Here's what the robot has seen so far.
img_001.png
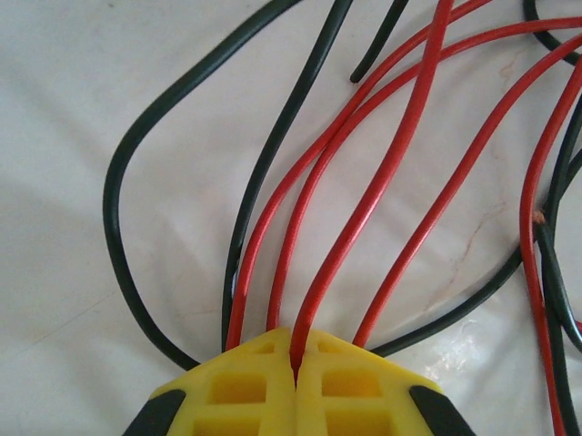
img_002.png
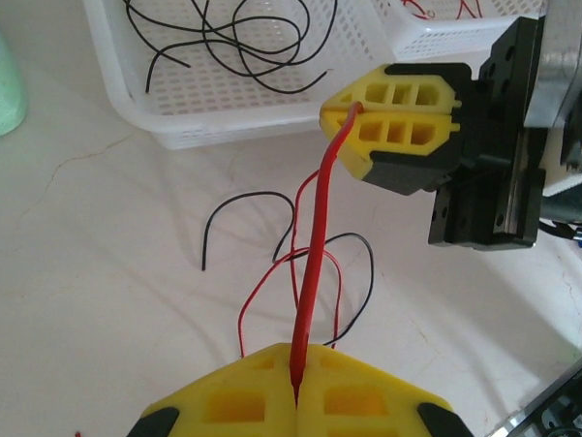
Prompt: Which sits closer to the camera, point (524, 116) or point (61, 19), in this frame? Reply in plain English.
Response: The nearer to the camera, of point (524, 116) and point (61, 19), is point (524, 116).

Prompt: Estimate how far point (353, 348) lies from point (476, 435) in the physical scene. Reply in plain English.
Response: The distance of point (476, 435) from point (353, 348) is about 15.9 centimeters.

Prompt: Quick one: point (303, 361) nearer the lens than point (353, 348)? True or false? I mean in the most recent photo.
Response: true

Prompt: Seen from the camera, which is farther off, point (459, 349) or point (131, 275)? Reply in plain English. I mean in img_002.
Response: Between point (459, 349) and point (131, 275), the object deeper in the scene is point (459, 349).

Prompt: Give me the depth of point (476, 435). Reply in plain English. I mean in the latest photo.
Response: The distance from the camera to point (476, 435) is 37.9 centimeters.

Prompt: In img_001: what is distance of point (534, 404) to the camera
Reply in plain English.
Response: Measured from the camera, point (534, 404) is 10.4 centimeters away.

